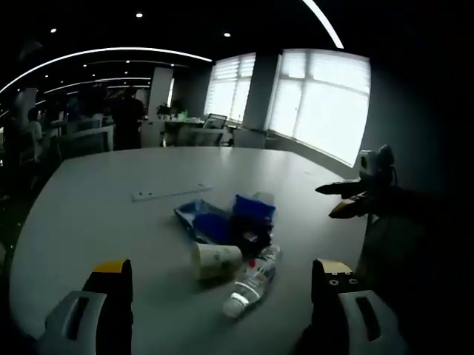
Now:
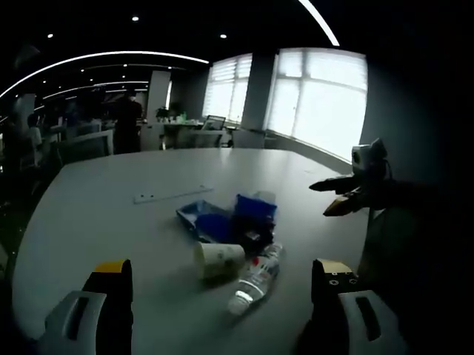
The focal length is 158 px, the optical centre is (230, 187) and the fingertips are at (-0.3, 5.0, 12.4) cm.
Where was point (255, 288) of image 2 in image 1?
[251, 290]
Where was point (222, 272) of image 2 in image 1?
[218, 274]
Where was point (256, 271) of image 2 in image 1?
[252, 273]
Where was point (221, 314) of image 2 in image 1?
[217, 315]
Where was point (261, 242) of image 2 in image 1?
[258, 244]
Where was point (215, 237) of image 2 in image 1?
[212, 238]
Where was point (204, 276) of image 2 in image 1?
[200, 277]
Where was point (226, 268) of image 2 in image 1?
[222, 270]
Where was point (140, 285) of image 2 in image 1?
[140, 285]
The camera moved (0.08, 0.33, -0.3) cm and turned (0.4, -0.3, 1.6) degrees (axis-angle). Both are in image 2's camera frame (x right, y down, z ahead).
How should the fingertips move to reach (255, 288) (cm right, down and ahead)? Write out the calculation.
Same point in image 1: (251, 290)
Lens distortion: too large to triangulate
Depth by eye ~ 22.5 cm
Right of the camera ~ 4.2 cm
Down from the camera ~ 17.2 cm
Offset = (right, down, depth) - fingertips = (4.2, 17.2, 22.5) - (-0.3, 5.0, 12.4) = (4.5, 12.2, 10.1) cm
Between the fingers? no
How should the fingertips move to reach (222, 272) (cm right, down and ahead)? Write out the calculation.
Same point in image 1: (218, 274)
Lens distortion: too large to triangulate
Depth by eye ~ 26.6 cm
Right of the camera ~ -1.5 cm
Down from the camera ~ 16.1 cm
Offset = (right, down, depth) - fingertips = (-1.5, 16.1, 26.6) - (-0.3, 5.0, 12.4) = (-1.2, 11.1, 14.2) cm
Between the fingers? no
